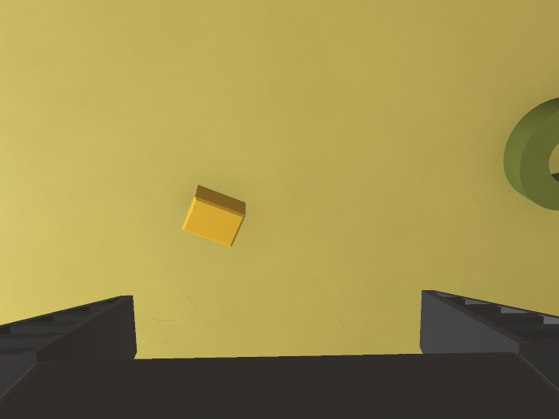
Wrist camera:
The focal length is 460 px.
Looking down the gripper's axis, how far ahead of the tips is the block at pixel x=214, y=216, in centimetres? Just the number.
15.4
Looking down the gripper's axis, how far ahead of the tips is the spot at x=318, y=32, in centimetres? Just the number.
15.9
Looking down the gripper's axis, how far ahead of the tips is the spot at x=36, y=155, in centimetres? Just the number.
16.3
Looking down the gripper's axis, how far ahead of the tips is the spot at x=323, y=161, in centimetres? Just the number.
17.5
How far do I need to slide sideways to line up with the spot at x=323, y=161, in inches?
right 1.1
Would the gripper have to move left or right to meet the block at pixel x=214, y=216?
left
